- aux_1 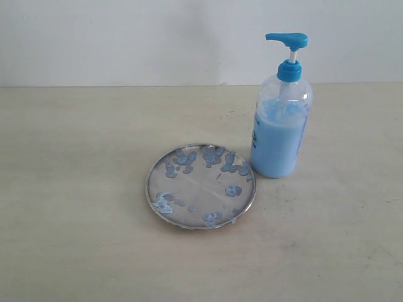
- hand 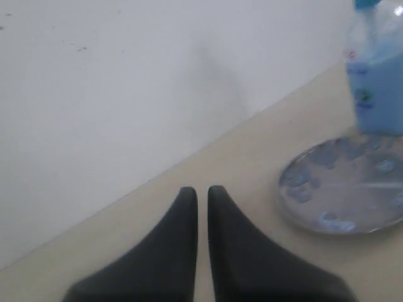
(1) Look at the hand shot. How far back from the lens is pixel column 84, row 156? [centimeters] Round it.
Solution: About 66 cm
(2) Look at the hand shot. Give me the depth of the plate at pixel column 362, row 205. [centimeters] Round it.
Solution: About 41 cm
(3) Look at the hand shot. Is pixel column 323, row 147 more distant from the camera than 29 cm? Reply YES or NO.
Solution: YES
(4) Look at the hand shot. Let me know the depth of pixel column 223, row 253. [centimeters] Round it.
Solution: About 7 cm
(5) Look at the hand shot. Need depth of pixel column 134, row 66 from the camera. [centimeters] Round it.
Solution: About 63 cm
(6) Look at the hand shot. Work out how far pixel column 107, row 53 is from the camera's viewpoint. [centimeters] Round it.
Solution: About 60 cm
